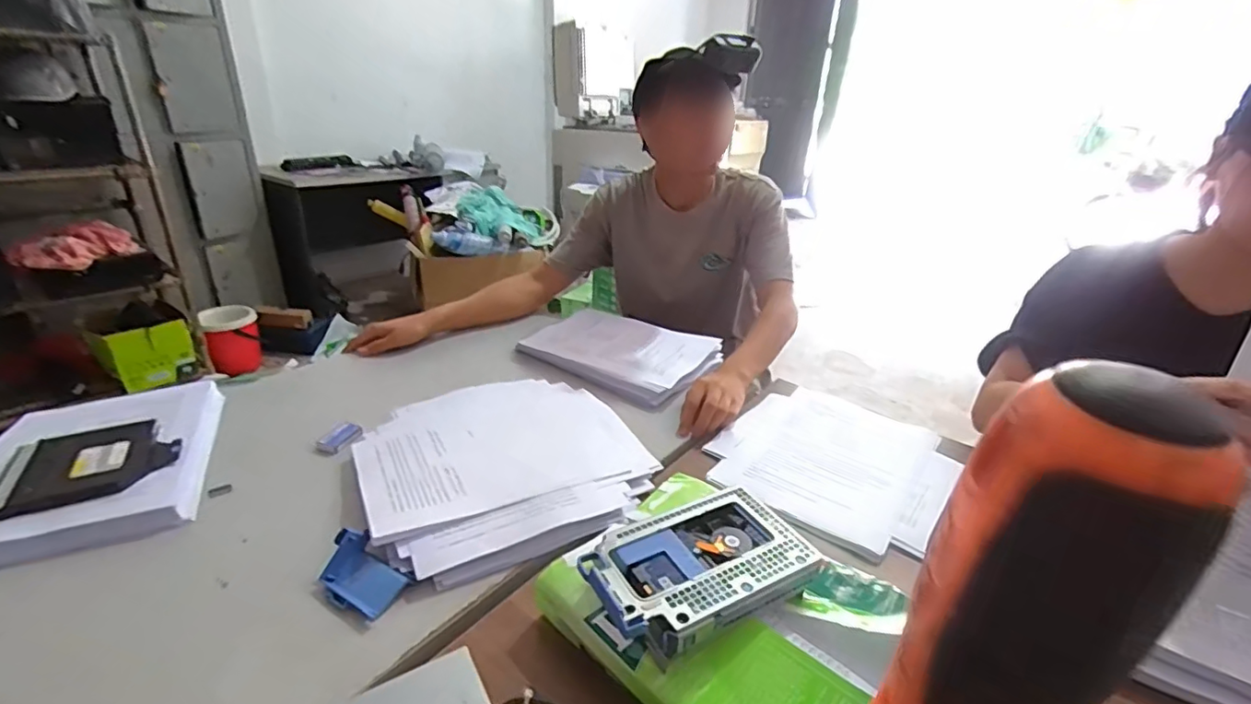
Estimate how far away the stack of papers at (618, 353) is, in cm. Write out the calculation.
Edge pixels: (525, 337), (696, 378)
Actual span ≈ 30.6 cm
Span in pixels = √((696 - 525)² + (378 - 337)²) = 176 px
Focal length ≈ 570 px
Depth = focal length · actual span / span in pixels = 570 · 30.6 / 176 = 99.1 cm
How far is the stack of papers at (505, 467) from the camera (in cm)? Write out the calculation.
Edge pixels: (369, 540), (652, 454)
Actual span ≈ 37.1 cm
Span in pixels = √((652 - 369)² + (540 - 454)²) = 296 px
Depth = focal length · actual span / span in pixels = 570 · 37.1 / 296 = 71.4 cm
